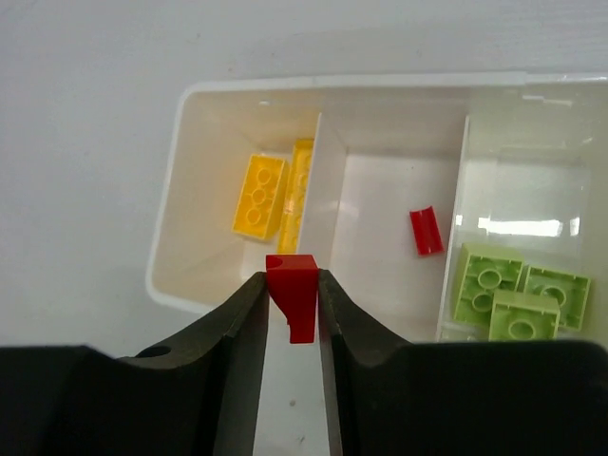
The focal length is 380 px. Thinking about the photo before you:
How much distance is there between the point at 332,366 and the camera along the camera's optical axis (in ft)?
0.241

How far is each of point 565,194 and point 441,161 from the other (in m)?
0.079

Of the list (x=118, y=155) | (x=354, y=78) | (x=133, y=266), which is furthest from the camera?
(x=118, y=155)

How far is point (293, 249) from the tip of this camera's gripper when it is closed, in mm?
134

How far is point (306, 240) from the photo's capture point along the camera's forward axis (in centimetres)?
23.5

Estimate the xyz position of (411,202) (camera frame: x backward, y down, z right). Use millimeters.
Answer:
(-269, -20, 76)

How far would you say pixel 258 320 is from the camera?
12.2cm

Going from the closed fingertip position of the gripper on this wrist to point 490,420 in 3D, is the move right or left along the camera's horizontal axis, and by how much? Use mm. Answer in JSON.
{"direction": "right", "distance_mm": 20}

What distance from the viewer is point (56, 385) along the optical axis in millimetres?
32

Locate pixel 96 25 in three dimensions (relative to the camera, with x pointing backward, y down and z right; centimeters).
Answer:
(-42.8, -23.7, -24.2)

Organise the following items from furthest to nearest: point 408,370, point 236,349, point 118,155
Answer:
point 118,155 > point 236,349 > point 408,370

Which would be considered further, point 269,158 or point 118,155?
point 118,155

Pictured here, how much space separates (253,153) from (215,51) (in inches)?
4.85

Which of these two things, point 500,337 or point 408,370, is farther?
point 500,337

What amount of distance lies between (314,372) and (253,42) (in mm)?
292

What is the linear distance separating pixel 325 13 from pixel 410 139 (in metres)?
0.150

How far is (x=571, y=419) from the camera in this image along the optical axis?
0.099 ft

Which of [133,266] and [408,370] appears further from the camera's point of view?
[133,266]

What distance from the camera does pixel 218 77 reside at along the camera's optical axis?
0.352m

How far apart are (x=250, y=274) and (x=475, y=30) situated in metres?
0.252

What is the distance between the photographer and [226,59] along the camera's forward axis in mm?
351

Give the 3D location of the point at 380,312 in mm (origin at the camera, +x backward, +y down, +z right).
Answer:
(-268, 58, 53)

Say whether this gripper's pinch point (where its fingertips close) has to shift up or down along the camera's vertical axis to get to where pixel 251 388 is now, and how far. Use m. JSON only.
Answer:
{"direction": "down", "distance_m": 0.025}

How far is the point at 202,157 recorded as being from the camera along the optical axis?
10.28 inches

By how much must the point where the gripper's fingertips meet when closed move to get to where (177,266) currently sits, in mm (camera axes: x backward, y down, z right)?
(-101, 5, -81)

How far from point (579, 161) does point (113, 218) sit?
399mm

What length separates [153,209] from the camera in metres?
0.363
